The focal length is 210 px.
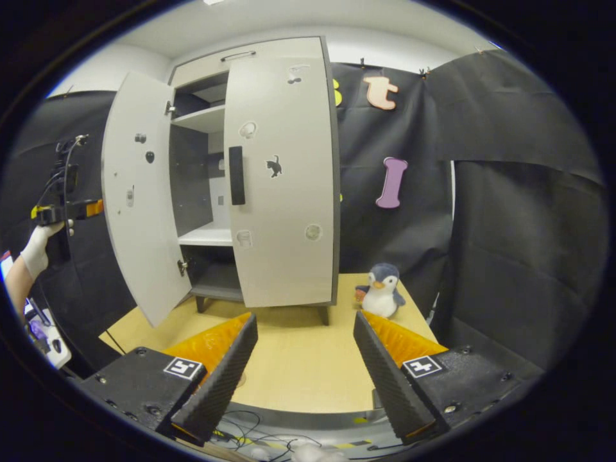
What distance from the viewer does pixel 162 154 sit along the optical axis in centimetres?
45.8

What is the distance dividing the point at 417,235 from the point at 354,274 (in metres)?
0.435

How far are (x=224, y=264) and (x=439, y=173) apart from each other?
1.225 metres

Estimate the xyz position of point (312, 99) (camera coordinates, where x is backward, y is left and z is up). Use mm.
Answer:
(-407, -13, 366)

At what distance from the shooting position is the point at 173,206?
54.6cm

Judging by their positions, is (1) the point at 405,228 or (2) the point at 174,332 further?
(1) the point at 405,228

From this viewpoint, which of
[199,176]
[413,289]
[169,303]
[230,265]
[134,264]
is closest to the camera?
[134,264]

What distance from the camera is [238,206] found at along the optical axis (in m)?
0.499

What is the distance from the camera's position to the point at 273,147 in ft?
1.481

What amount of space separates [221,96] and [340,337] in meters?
1.106

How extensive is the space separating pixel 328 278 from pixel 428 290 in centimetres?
97.5

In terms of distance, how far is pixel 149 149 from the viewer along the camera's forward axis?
396 millimetres

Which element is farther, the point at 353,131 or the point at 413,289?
the point at 413,289

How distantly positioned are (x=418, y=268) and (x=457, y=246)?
31.7cm

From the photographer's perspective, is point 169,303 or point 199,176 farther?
point 199,176

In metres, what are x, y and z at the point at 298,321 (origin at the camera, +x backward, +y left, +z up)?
(-0.673, 0.031, -0.366)

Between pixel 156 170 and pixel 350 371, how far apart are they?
2.737 feet

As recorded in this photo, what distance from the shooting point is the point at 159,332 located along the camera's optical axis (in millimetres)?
541

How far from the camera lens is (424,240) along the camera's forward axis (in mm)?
1040

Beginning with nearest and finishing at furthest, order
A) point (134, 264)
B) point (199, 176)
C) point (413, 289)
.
1. point (134, 264)
2. point (199, 176)
3. point (413, 289)

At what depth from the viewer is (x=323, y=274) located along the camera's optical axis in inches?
21.66

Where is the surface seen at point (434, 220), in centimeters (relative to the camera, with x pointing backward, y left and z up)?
(-99.6, -70.9, 7.1)

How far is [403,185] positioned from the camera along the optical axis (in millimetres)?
970
